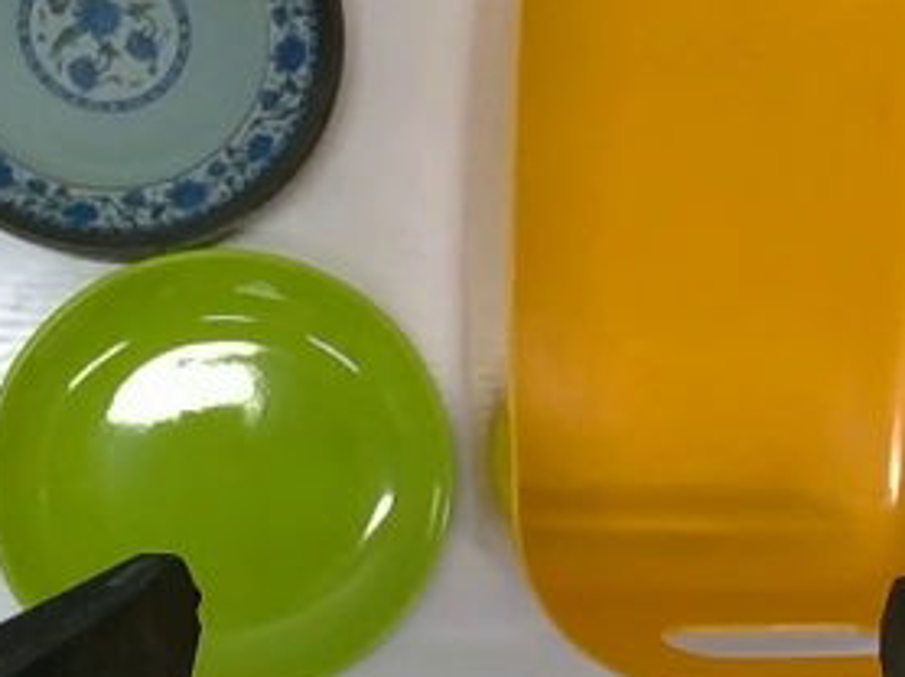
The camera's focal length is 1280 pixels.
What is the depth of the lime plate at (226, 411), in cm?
41.8
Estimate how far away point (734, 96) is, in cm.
48.7
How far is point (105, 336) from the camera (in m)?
0.417
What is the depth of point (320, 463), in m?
0.439
